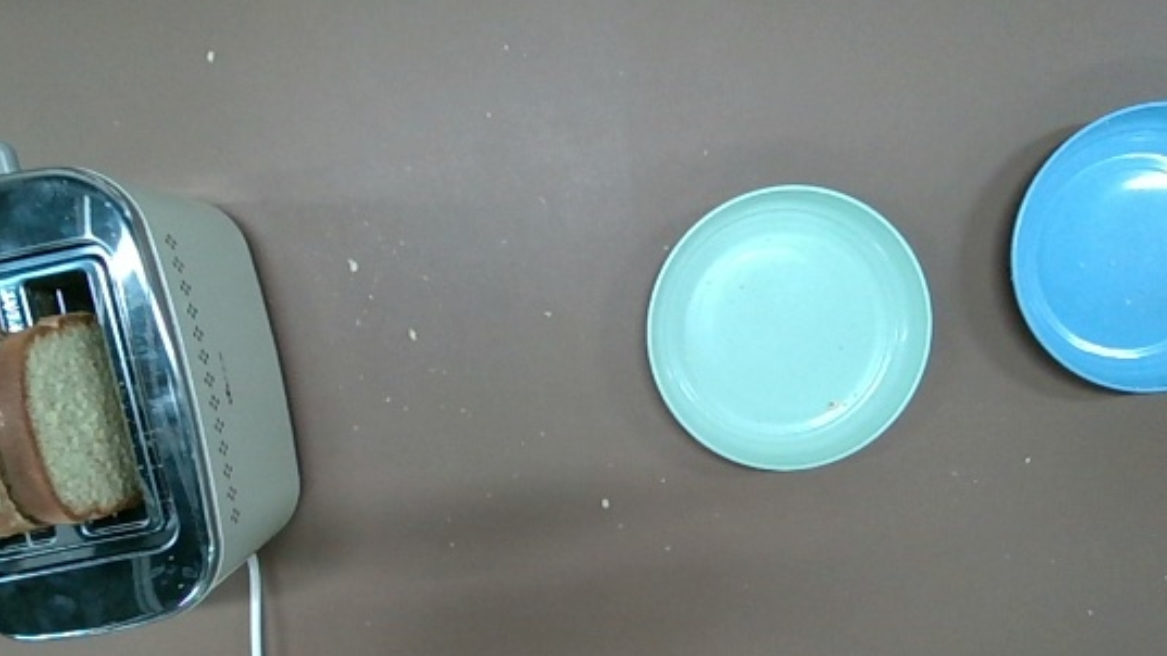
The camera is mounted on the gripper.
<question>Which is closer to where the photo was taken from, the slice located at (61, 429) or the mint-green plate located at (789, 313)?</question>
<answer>slice</answer>
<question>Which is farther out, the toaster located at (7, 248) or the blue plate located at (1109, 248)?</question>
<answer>blue plate</answer>
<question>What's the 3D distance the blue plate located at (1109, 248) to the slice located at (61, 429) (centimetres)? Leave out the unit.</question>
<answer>67.6</answer>
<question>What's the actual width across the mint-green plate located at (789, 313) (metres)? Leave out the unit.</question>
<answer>0.200</answer>
